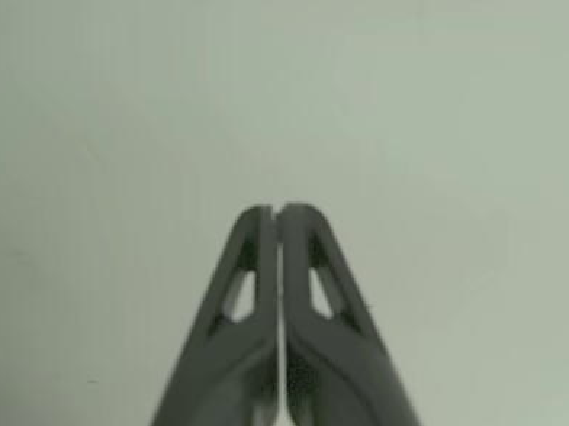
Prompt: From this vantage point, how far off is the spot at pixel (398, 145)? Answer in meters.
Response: About 0.707 meters

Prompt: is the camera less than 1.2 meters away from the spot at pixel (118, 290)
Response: Yes

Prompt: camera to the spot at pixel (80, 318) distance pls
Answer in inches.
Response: About 33.5 inches

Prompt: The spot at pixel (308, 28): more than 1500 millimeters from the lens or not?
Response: No

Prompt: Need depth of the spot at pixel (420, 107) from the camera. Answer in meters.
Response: About 0.683 meters

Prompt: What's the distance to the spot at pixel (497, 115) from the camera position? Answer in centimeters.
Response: About 68.7 centimeters

